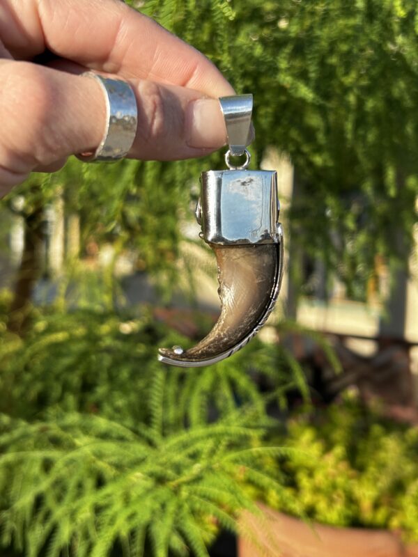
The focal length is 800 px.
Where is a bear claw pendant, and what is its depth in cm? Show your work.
Position in the image: (237, 245)
Endpoints: (227, 356), (250, 95)
Span in pixels = sqrt((250 - 227)**2 + (356 - 95)**2) = 262 px
Real span ~ 7.1 cm
Depth = focal length * real span / span in pixels = 800 * 7.1 / 262 = 21.7 cm
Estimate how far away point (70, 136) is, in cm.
20.7
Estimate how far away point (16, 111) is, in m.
0.198
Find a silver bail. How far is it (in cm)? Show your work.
Position in the image: (237, 120)
Endpoints: (237, 95), (237, 155)
Span in pixels = 155 - 95 = 60 px
Real span ~ 1.6 cm
Depth = focal length * real span / span in pixels = 800 * 1.6 / 60 = 21.3 cm
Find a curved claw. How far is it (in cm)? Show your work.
Position in the image: (236, 302)
Endpoints: (196, 366), (281, 237)
Span in pixels = sqrt((281 - 196)**2 + (366 - 237)**2) = 154 px
Real span ~ 4.2 cm
Depth = focal length * real span / span in pixels = 800 * 4.2 / 154 = 21.8 cm
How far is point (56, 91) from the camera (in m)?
0.202
